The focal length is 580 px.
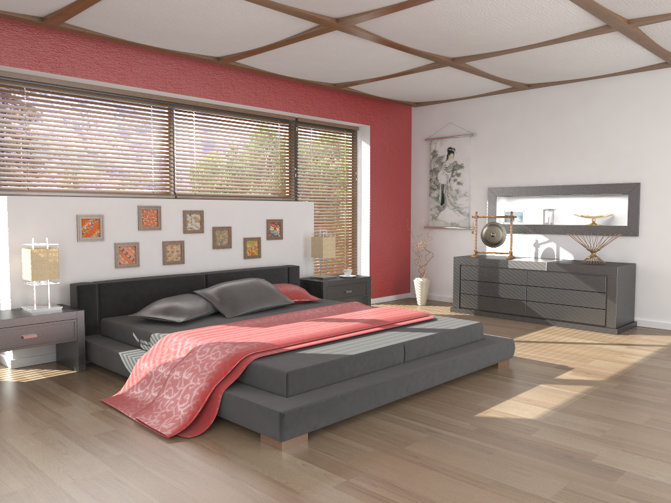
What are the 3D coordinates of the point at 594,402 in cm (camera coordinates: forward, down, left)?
(333, 86, -148)

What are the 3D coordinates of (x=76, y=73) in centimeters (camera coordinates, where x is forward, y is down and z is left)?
(437, -134, 195)

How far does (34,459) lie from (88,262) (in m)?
2.10

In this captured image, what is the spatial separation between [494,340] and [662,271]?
2.38 metres

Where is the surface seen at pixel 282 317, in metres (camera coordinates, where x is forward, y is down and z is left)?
(4.10, 0.47, 0.37)

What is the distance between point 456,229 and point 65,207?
436 cm

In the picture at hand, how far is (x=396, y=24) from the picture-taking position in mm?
3944

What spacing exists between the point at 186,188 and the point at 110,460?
10.3ft

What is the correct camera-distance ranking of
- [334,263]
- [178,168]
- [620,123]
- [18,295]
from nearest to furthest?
[18,295] → [178,168] → [620,123] → [334,263]

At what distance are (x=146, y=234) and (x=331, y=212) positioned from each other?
96.2 inches

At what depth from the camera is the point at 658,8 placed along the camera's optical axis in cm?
363

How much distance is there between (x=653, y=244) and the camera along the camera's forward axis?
5.45m

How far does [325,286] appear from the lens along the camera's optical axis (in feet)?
18.4

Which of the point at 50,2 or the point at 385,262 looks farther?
the point at 385,262

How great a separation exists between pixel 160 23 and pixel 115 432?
2573 mm

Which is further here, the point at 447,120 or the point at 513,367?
the point at 447,120

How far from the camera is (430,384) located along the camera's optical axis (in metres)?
3.43

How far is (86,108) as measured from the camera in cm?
467

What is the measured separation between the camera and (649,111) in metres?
5.43

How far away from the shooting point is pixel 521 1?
350 cm

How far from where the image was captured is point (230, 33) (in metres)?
4.04

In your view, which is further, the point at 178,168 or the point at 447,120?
the point at 447,120

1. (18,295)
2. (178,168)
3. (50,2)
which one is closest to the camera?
(50,2)
